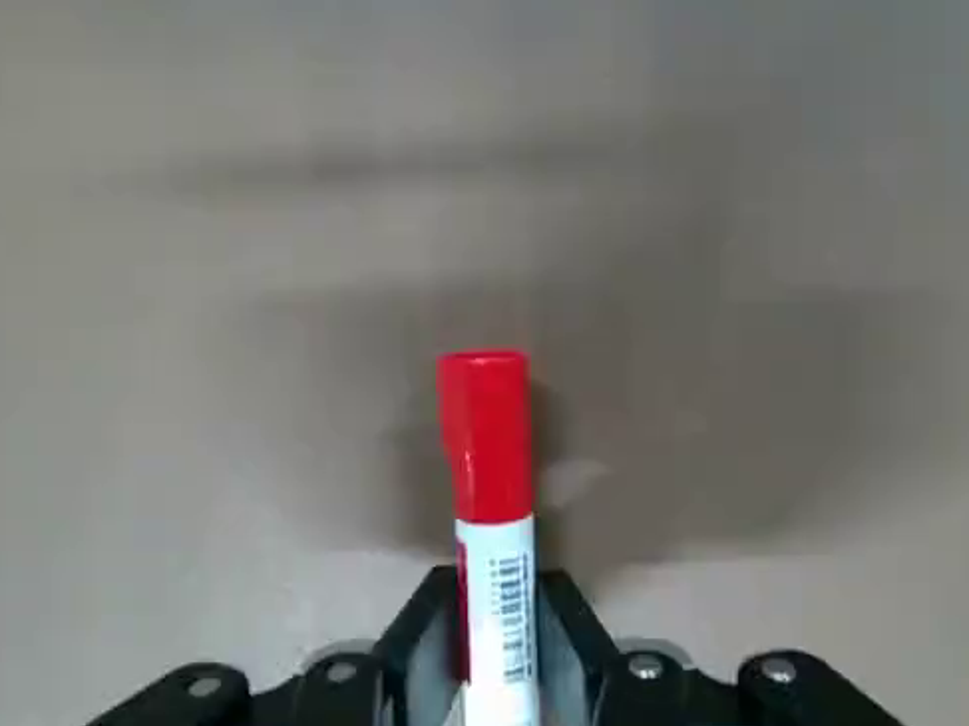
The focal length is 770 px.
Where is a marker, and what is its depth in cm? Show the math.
Position in the image: (482, 386)
Endpoints: (461, 579), (535, 577)
Apparent size = sqrt((535 - 461)^2 + (579 - 577)^2) = 74 px
Physical size: about 1.4 cm
Depth = focal length * physical size / apparent size = 770 * 1.4 / 74 = 14.6 cm
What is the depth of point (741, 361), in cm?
15.6
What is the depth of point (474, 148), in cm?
15.5
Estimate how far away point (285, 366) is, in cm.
16.0
